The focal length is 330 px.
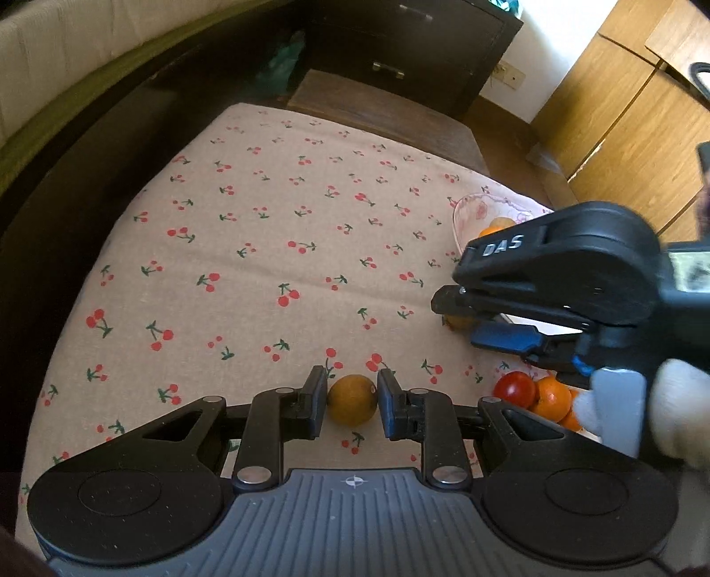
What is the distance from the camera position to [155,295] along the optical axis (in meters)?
0.16

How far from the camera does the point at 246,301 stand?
181 millimetres

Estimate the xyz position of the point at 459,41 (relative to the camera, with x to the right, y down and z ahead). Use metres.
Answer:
(0.286, -0.707, 0.669)

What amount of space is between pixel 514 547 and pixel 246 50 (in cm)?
58.2

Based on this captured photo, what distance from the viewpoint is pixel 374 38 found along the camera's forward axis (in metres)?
0.69

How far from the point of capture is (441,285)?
24.9cm

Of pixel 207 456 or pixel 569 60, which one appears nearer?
pixel 207 456

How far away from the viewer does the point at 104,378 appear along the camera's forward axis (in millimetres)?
125

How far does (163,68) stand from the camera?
0.624 ft

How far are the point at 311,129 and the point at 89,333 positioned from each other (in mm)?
289

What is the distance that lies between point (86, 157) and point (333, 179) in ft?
0.67

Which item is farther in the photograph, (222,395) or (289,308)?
(289,308)

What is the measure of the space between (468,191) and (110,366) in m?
0.37

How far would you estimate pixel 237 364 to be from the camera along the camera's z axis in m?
0.16

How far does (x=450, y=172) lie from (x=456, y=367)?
248 millimetres

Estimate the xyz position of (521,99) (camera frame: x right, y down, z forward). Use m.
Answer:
(0.722, -0.871, 1.111)

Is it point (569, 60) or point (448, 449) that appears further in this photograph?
point (569, 60)

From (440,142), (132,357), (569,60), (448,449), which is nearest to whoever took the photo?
(448,449)

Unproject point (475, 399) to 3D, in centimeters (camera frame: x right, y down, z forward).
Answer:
(7.9, 6.5, 20.2)

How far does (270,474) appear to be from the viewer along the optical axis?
0.06 meters

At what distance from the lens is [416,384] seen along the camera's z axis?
19.2 centimetres

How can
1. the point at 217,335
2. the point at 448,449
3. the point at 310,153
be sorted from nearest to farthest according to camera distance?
the point at 448,449 → the point at 217,335 → the point at 310,153

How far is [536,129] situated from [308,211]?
1.41 m
